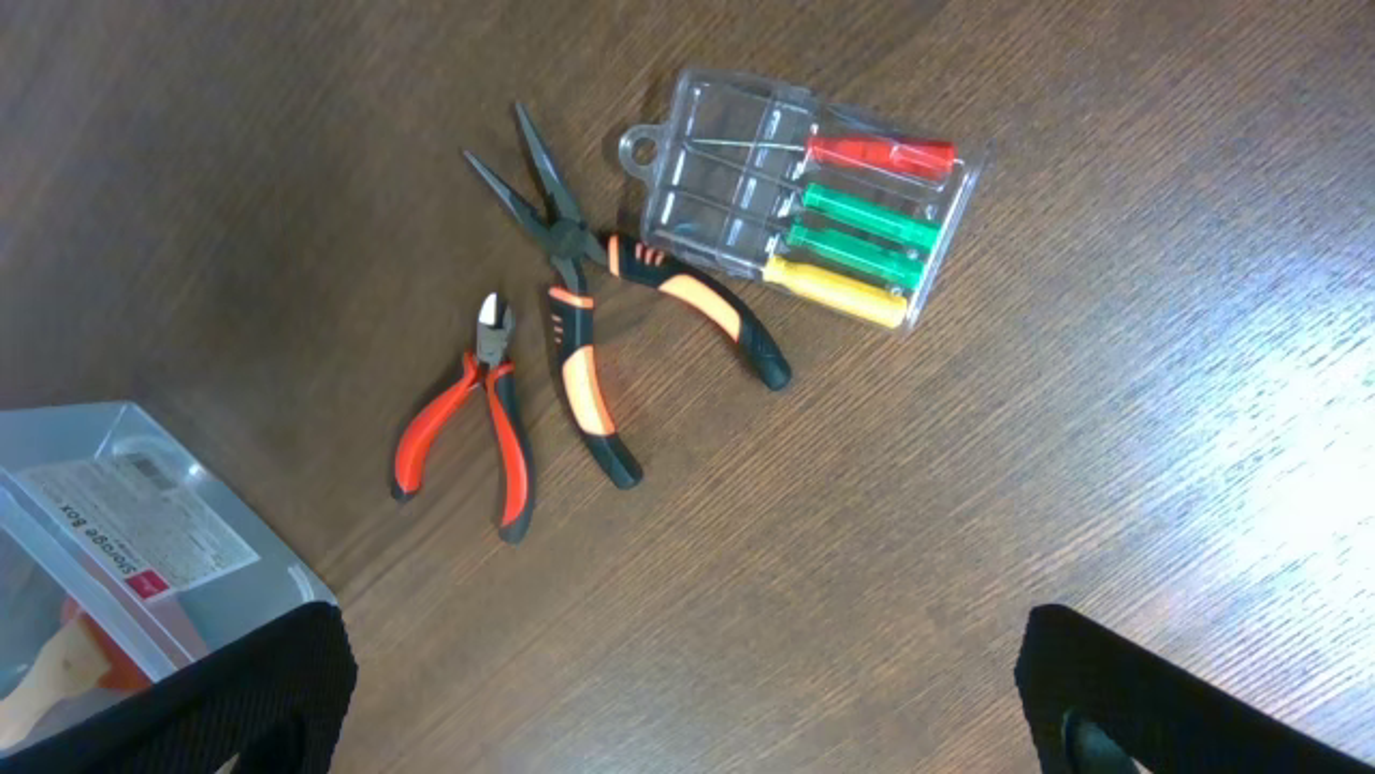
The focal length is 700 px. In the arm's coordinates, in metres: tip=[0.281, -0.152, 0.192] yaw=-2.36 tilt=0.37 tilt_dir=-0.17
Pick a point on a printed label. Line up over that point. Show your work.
Printed label: at (140, 523)
Where the gripper would land: (790, 406)
Gap right in the picture ≈ -0.282 m
Gap up in the picture ≈ -0.057 m
Picture right, in the arm's axes = (cos(yaw), sin(yaw)) = (cos(-2.36), sin(-2.36)) = (-0.710, -0.704)
Picture up, in the arm's axes = (-sin(yaw), cos(yaw)) = (0.704, -0.710)
Move = gap right × picture right + gap up × picture up = -0.282 × (-0.710, -0.704) + (-0.057) × (0.704, -0.710) = (0.160, 0.239) m
Target = tip + move = (0.281, -0.152) + (0.160, 0.239) = (0.441, 0.087) m
Length of the move = √(0.160² + 0.239²) = 0.288 m
Already lined up (within 0.02 m)? 0.288 ≥ 0.02, so no
